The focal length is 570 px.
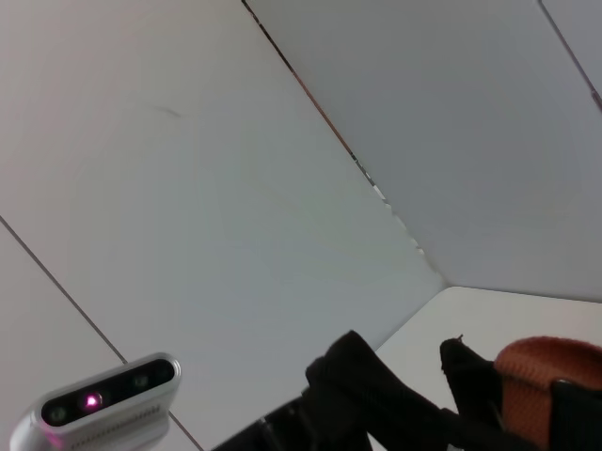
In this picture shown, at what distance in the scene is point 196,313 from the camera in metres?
0.727

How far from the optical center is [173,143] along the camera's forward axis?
711 millimetres

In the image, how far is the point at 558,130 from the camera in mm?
454

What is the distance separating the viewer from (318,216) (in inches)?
30.20

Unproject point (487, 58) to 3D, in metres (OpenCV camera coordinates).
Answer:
(0.146, -0.136, 0.463)

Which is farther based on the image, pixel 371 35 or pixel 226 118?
pixel 226 118

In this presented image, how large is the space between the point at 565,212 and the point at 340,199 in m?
0.324

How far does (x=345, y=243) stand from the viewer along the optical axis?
2.556 feet

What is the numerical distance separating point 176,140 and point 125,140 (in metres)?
0.060

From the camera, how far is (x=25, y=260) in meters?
0.671

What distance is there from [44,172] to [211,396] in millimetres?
342

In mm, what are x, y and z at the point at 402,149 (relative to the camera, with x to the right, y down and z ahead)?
(109, -89, 657)

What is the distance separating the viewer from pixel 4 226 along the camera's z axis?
664 mm

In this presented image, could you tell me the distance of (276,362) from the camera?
759 millimetres

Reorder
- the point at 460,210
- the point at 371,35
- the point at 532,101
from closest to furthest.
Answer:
the point at 532,101 < the point at 371,35 < the point at 460,210

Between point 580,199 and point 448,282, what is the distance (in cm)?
32.8

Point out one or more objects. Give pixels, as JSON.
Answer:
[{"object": "orange strap", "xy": [546, 371]}]

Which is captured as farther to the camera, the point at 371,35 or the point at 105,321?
the point at 105,321
